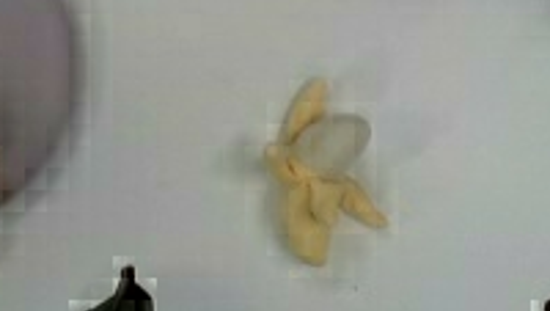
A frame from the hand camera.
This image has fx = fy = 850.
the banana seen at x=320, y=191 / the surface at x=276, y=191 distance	28 mm
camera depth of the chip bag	No chip bag in this image
